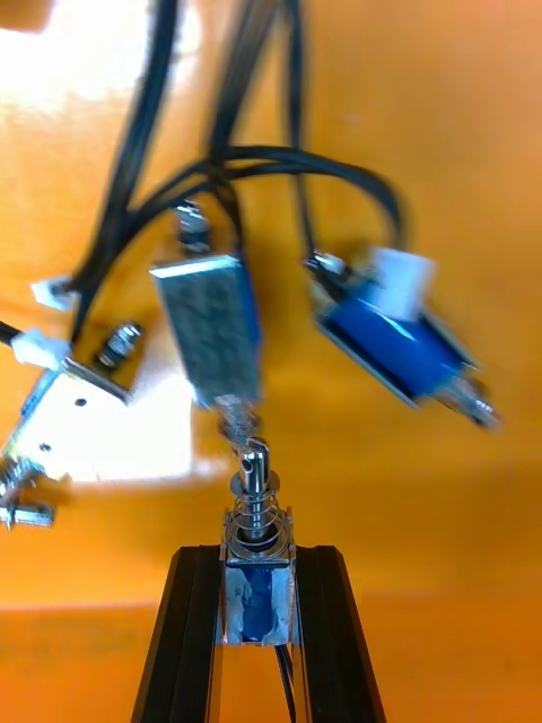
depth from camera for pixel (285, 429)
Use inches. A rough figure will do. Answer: 4 inches
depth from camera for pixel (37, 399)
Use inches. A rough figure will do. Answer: 3 inches
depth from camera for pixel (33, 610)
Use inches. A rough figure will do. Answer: 6 inches
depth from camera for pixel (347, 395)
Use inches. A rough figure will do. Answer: 4 inches
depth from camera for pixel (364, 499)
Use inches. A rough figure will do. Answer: 5 inches
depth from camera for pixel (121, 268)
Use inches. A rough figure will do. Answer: 3 inches
